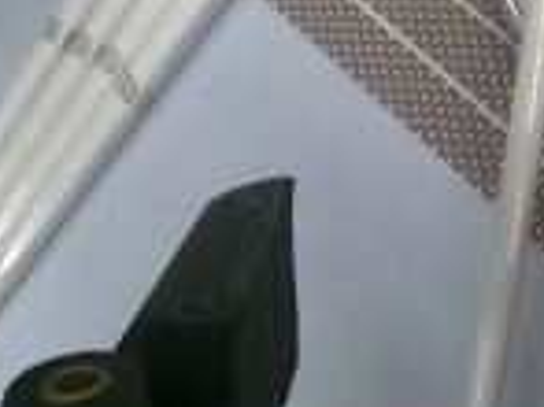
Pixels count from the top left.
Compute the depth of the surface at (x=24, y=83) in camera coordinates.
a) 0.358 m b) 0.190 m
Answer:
b)
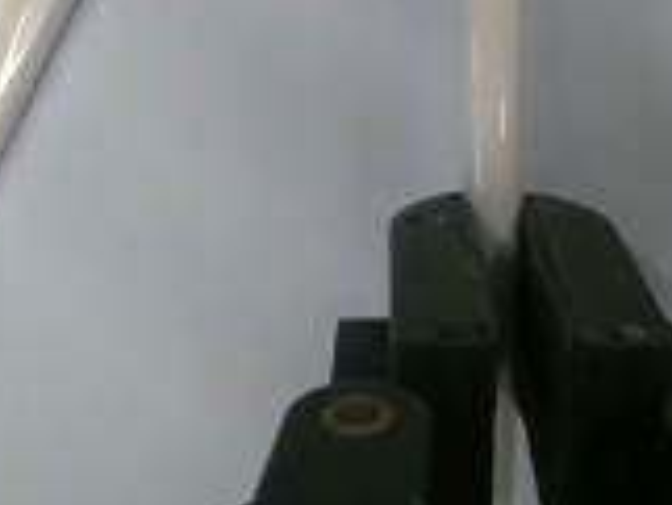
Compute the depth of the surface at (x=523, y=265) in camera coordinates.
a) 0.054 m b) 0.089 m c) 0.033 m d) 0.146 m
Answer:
b)
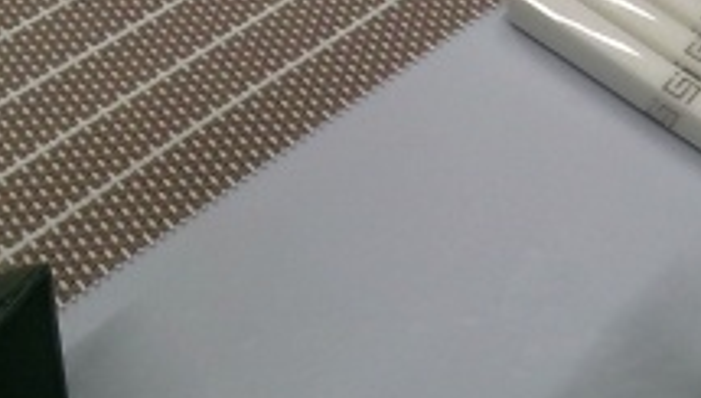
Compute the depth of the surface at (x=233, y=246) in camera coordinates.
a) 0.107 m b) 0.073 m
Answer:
a)
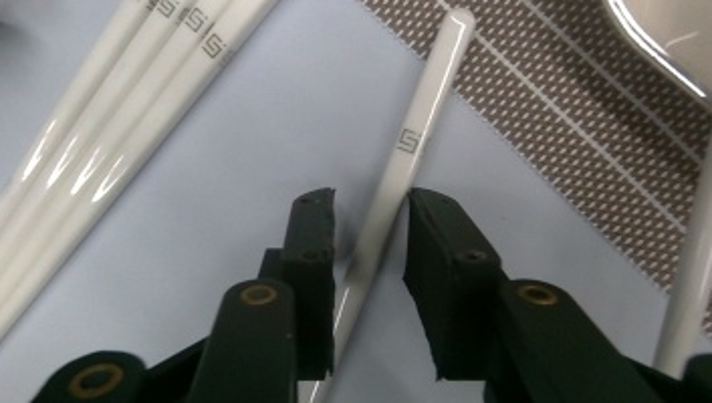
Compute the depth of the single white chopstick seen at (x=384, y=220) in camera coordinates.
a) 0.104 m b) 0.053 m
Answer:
a)
